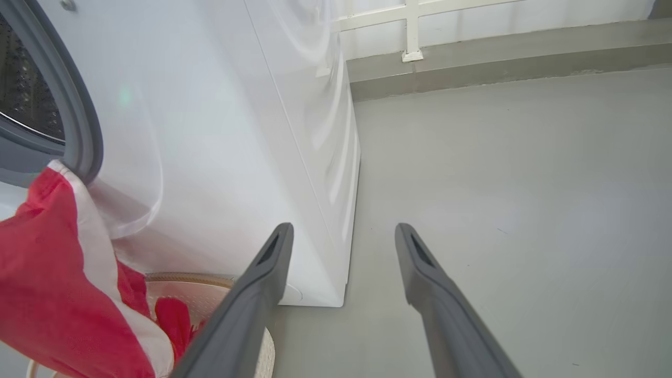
### From the camera's point of view, is point (358, 294) more than 350 mm away?
[A] No
[B] Yes
B

### Along the viewing direction, how far away is point (137, 29)?
[A] 74 mm
[B] 145 mm
[C] 287 mm
[D] 565 mm
B

### What's the depth of point (189, 257) in this frame?
[A] 338 mm
[B] 496 mm
[C] 231 mm
A

### For this image, determine the depth of point (74, 316).
[A] 122 mm
[B] 231 mm
[C] 64 mm
B

### Which is further into the scene, point (200, 74) or point (161, 162)?
[A] point (161, 162)
[B] point (200, 74)
A

### How far apart, point to point, are point (200, 74) and point (358, 294)?
[A] 1105 mm
[B] 398 mm
[C] 786 mm
[D] 560 mm
B

### From the camera, how far is point (265, 225)?
[A] 524 mm
[B] 266 mm
[C] 135 mm
B

